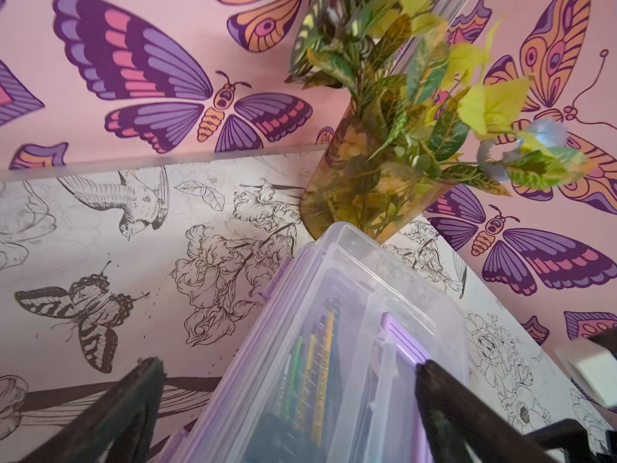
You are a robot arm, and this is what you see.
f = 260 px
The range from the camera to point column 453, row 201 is 22.5 in.
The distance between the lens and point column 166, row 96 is 12.2 in.
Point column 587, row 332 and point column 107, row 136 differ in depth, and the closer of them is point column 107, row 136.
